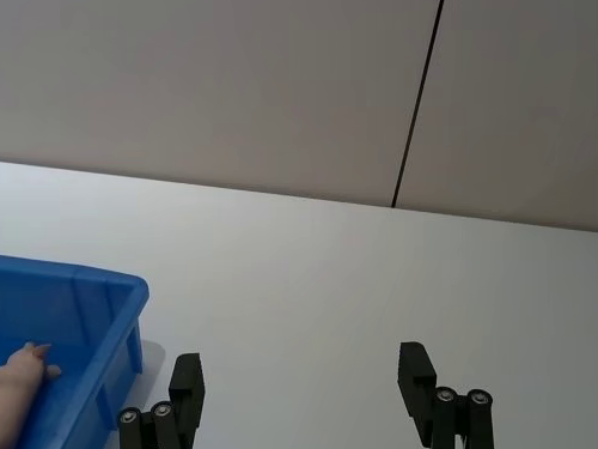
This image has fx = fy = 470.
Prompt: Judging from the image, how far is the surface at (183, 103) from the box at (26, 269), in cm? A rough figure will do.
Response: That's roughly 27 centimetres.

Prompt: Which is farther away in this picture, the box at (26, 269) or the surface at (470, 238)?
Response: The surface at (470, 238) is the farther one.

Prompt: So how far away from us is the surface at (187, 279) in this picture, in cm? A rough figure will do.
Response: It's 42 centimetres away.

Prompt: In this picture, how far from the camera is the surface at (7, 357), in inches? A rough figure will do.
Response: That's 13 inches.

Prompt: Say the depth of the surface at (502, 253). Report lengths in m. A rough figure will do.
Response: I'd estimate 0.50 metres.

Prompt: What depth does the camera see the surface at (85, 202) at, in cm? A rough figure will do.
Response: It's about 51 centimetres away.

